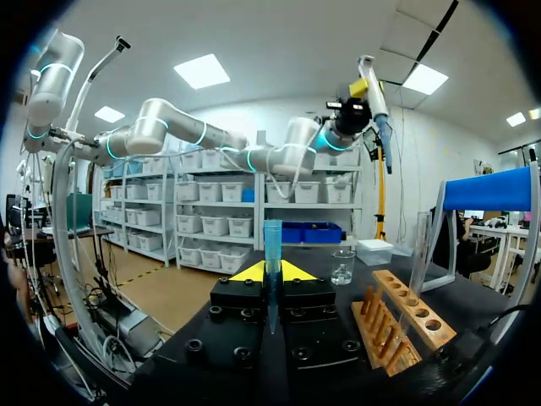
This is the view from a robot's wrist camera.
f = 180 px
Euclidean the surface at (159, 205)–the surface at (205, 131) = 2.70 m.
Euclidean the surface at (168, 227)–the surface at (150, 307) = 1.42 m.
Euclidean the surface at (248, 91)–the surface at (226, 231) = 2.07 m.
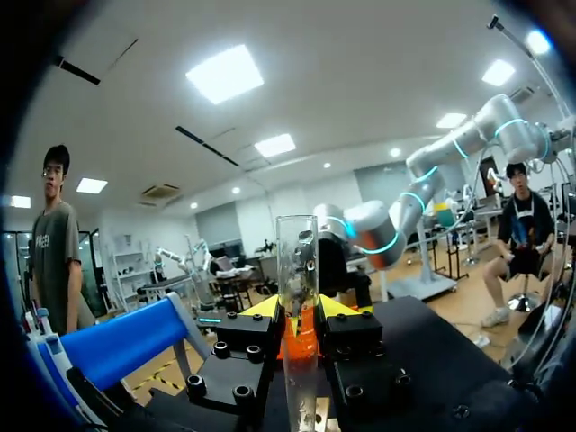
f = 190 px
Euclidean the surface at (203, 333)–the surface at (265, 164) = 3.28 m.
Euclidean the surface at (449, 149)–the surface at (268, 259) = 3.83 m.
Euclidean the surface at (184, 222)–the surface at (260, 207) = 2.62 m.
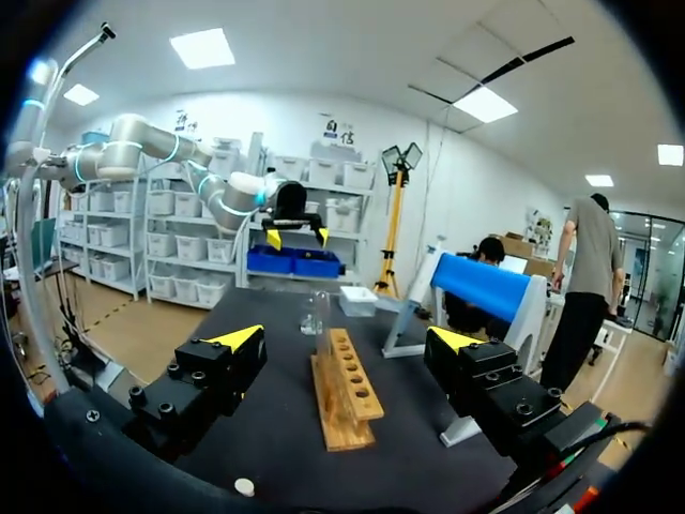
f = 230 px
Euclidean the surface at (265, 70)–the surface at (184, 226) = 2.01 m.
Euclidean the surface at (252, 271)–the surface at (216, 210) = 1.48 m.
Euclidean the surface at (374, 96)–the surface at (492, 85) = 1.42 m.
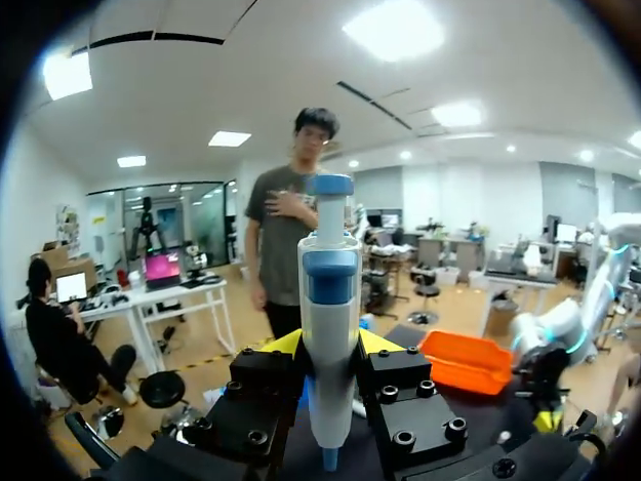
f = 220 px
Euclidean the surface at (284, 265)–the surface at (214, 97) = 2.25 m.
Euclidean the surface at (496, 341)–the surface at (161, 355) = 3.40 m.
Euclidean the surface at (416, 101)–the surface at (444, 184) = 3.00 m.
